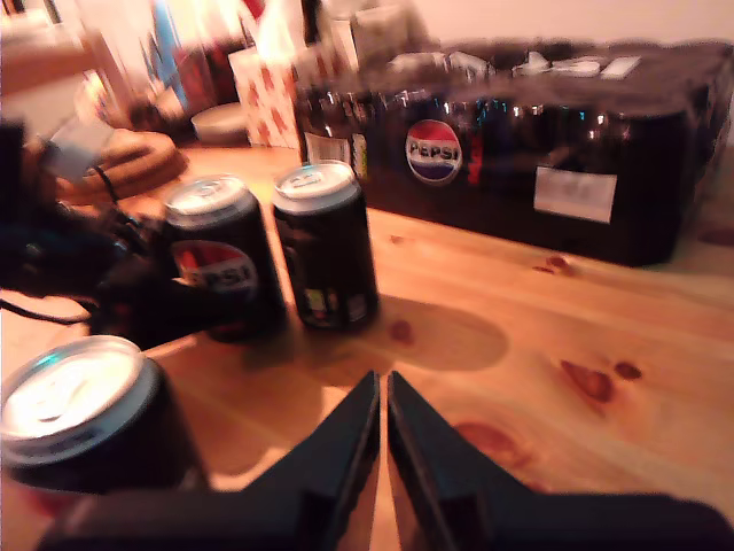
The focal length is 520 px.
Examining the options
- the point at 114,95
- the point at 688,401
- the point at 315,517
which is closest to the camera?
the point at 315,517

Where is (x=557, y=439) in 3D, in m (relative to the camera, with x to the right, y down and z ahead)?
(0.101, 0.089, 0.289)

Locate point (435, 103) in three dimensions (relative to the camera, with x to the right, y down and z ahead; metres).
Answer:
(0.053, -0.153, 0.456)

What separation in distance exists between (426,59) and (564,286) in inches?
12.53

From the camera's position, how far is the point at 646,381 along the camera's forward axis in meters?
0.315

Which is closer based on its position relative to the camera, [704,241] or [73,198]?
[704,241]

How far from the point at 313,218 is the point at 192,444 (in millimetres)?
152

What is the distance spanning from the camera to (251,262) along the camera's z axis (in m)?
0.358

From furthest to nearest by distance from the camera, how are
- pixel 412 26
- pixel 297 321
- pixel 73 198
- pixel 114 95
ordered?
pixel 114 95 → pixel 412 26 → pixel 73 198 → pixel 297 321

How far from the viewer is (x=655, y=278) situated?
1.304 ft

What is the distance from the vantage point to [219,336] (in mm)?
389

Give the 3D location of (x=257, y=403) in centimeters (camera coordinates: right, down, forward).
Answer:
(-7.7, 8.1, 33.9)

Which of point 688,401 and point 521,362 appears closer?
point 688,401

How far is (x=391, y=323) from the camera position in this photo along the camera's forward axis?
391 millimetres

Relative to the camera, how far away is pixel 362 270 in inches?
14.41

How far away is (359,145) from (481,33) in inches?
11.36

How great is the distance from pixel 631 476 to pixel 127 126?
847mm

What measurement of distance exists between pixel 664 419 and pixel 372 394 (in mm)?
245

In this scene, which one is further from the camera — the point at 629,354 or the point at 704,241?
the point at 704,241

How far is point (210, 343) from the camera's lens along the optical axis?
0.397 m

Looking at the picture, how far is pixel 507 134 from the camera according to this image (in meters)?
0.424

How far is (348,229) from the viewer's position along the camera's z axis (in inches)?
13.46

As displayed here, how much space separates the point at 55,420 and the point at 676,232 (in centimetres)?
41.8
